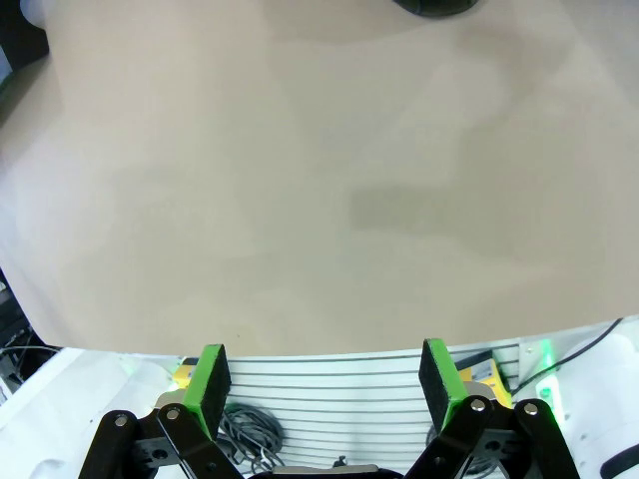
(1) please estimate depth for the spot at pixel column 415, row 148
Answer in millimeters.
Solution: 242 mm
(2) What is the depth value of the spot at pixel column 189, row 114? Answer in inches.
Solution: 11.1 in
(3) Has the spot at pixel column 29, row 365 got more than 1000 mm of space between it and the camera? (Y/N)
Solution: Y
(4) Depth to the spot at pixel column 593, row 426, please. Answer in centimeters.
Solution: 28.9 cm
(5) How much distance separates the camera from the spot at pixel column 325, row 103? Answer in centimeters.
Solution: 24.7 cm
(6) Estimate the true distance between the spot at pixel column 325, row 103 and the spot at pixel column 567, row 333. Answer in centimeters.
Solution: 40.6 cm
